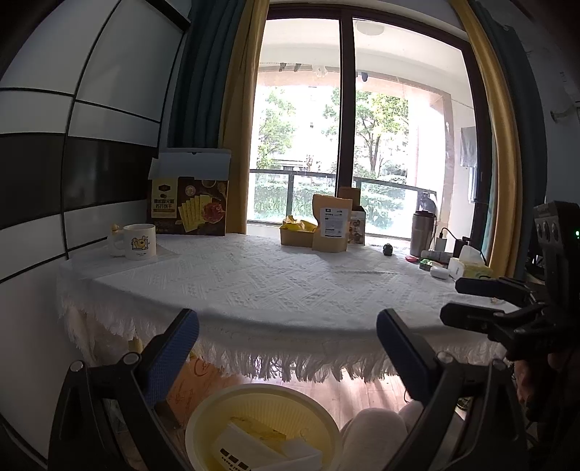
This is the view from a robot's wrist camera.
What's the additional depth of the spot at (372, 224) compared with the spot at (331, 138)?
(A) 778 mm (B) 172 mm (C) 81 mm (D) 366 mm
D
Tell me the distance from the viewpoint to the spot at (174, 108).
(A) 1484 mm (B) 802 mm
B
What distance separates the spot at (337, 205) from the camera?
(A) 710 mm (B) 2764 mm (C) 5452 mm (D) 1401 mm
A
The spot at (313, 174) is how far from the camera?
(A) 2404 mm (B) 1222 mm (C) 622 mm
A
What distance is the spot at (201, 420) from the camera at?
(A) 518 mm (B) 358 mm (C) 247 mm
C
Judge whether the spot at (133, 283) lies more than 800 mm away from the camera.
(A) Yes (B) No
B
Measure how far the spot at (133, 283) and the spot at (372, 224) are from each other.
(A) 2518 mm (B) 1566 mm
A
